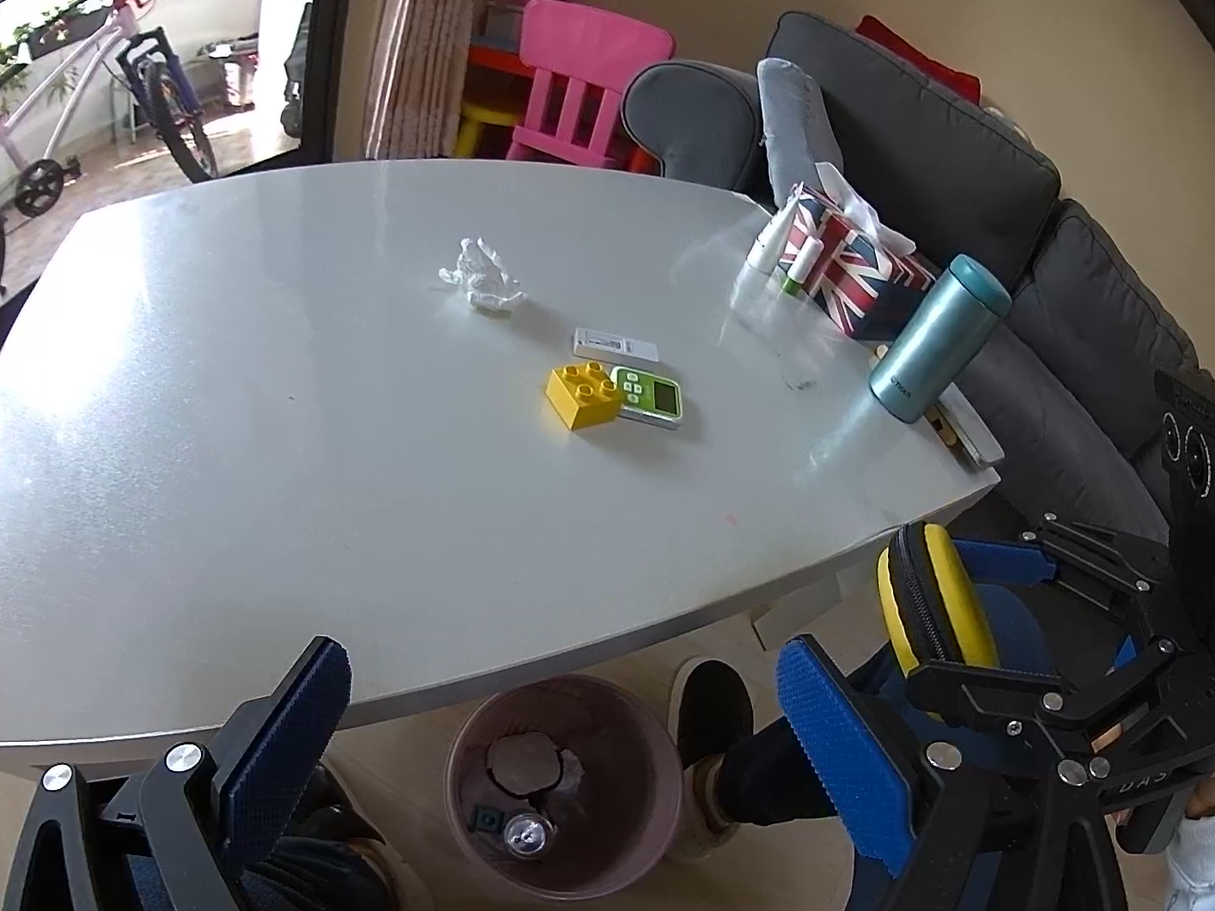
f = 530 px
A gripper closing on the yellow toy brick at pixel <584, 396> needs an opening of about 0.037 m.
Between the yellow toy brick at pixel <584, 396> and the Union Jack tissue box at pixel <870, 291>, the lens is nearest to the yellow toy brick.
